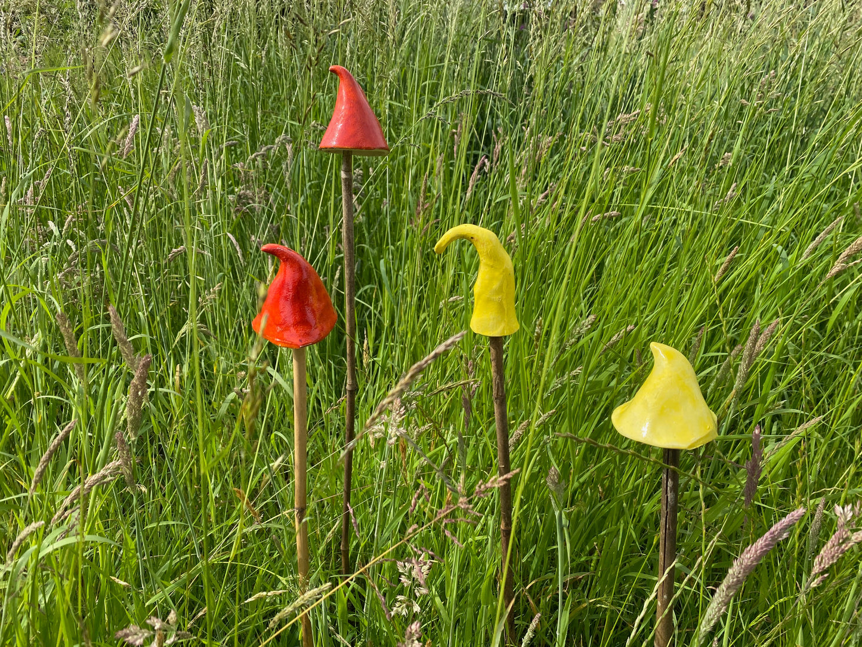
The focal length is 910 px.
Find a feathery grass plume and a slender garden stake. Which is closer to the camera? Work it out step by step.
Feathery grass plume: at (407, 383), depth ≈ 72.1 cm
Slender garden stake: at (351, 141), depth ≈ 89.1 cm
Depths: 72.1 < 89.1
Answer: feathery grass plume
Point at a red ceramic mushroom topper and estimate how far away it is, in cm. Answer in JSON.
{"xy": [294, 303], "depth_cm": 81.6}
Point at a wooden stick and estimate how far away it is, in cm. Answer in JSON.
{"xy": [352, 348], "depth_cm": 98.2}
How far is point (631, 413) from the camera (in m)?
0.74
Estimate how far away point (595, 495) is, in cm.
114.0
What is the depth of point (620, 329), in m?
1.28
